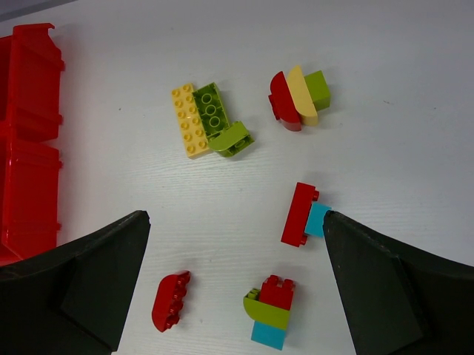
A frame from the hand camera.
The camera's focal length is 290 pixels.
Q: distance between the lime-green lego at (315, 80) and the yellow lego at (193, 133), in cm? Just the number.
15.3

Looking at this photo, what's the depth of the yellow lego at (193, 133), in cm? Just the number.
36.0

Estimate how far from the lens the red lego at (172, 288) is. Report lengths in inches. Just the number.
12.4

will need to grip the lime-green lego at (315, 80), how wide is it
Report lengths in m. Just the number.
0.019

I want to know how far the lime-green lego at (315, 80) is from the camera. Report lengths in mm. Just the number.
307

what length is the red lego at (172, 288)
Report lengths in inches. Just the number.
2.5

